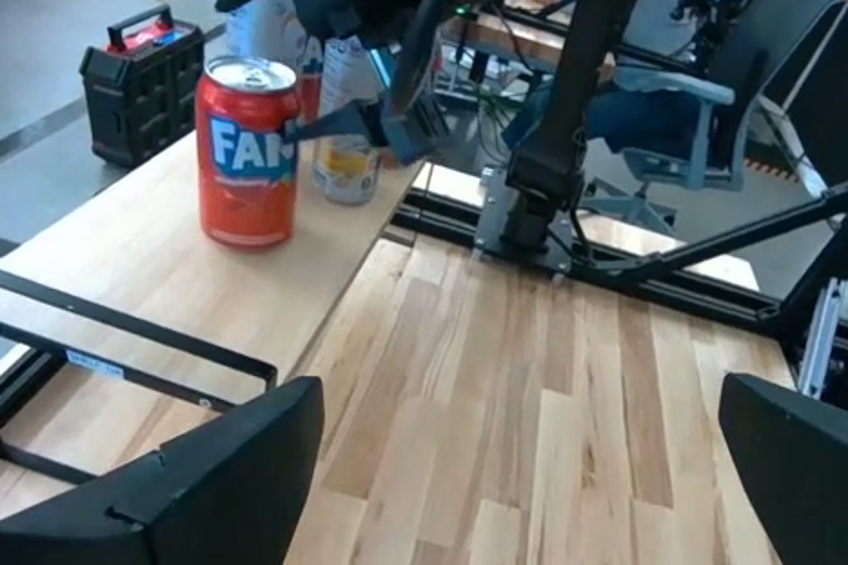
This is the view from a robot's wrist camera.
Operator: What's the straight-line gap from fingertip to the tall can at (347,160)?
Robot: 40 cm
